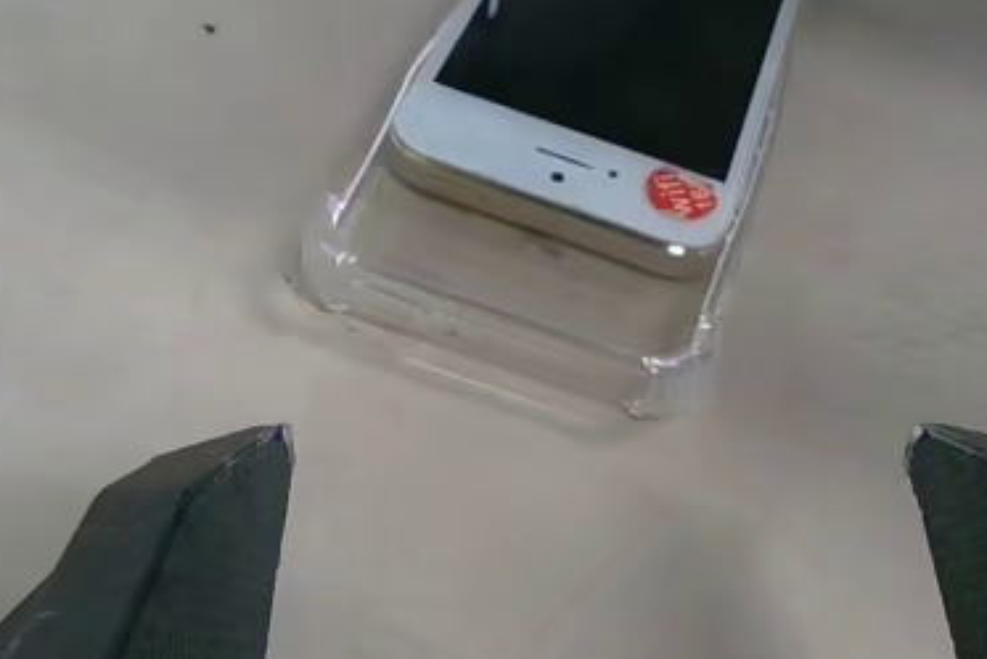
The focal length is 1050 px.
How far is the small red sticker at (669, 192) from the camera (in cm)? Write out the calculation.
Actual size ≈ 1.0 cm
Opposite edges: (646, 183), (712, 209)
Size in pixels = √((712 − 646)² + (209 − 183)²) = 71 px
Depth = focal length × actual size / size in pixels = 1050 × 1.0 / 71 = 14.8 cm
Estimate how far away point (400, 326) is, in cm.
14.3
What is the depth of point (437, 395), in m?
0.14
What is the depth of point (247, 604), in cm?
8.5
